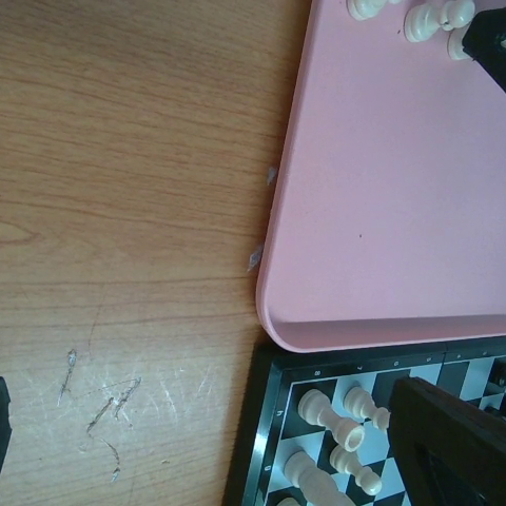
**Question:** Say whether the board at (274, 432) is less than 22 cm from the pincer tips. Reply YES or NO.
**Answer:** YES

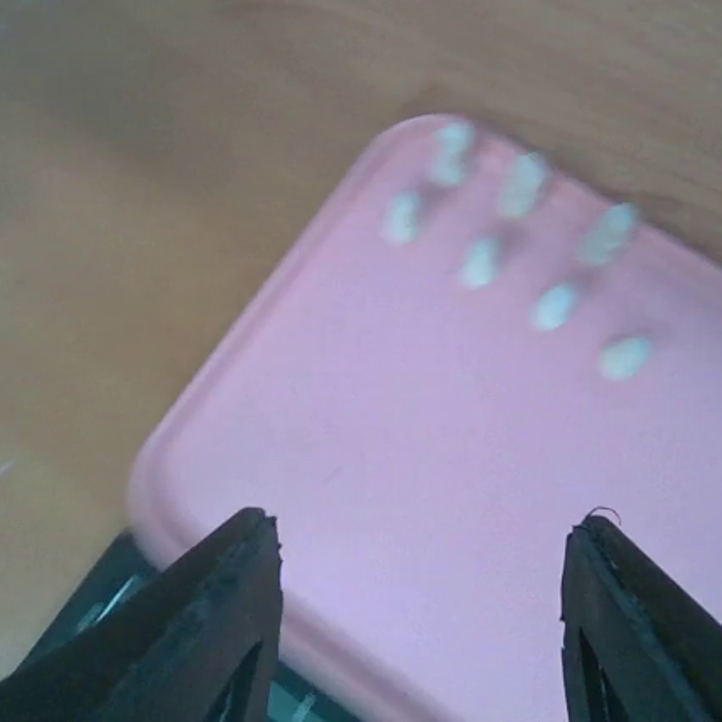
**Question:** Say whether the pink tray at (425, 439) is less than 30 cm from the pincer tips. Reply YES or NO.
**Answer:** YES

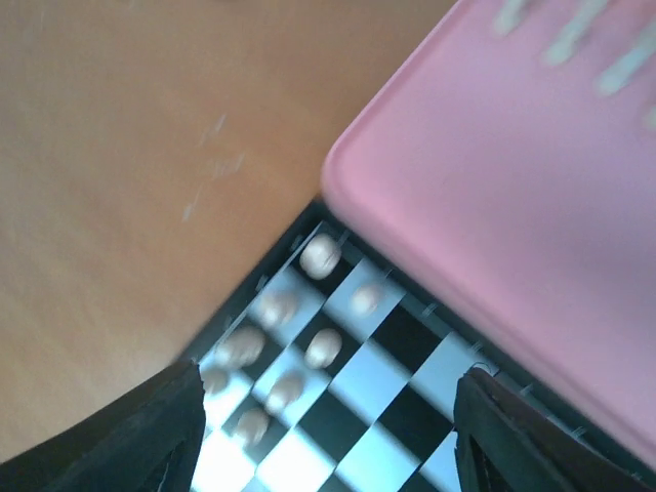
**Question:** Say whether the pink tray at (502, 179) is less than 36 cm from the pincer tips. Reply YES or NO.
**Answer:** YES

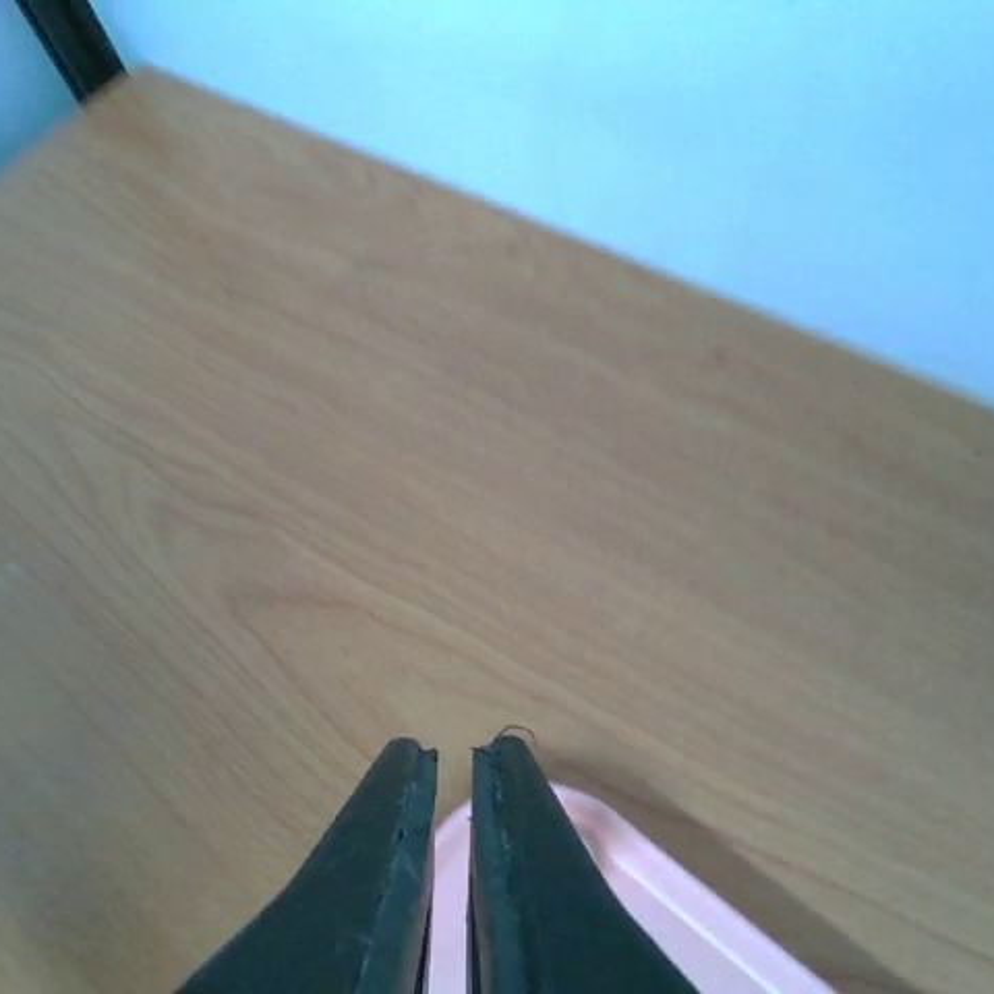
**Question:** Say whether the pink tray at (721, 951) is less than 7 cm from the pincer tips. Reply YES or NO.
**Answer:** NO

